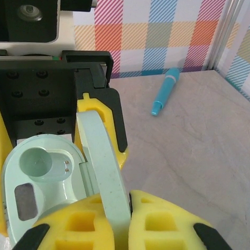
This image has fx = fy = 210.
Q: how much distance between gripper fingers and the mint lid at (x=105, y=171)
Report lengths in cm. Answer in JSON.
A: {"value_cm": 3.1}
